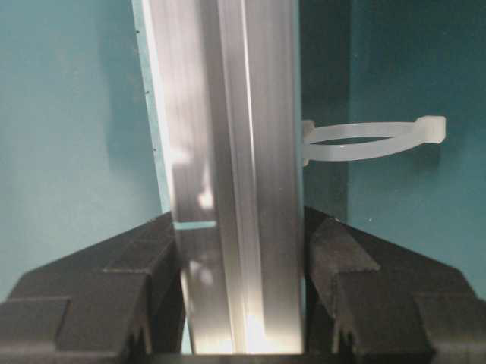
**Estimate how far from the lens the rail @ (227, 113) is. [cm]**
10.9 centimeters

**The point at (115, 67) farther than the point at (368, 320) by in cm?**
7.9 centimeters

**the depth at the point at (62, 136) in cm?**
16.8 centimeters

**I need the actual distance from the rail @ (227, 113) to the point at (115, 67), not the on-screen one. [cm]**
6.6 centimeters

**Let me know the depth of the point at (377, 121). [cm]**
16.5 centimeters

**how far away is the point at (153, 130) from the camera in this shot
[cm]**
16.7 centimeters

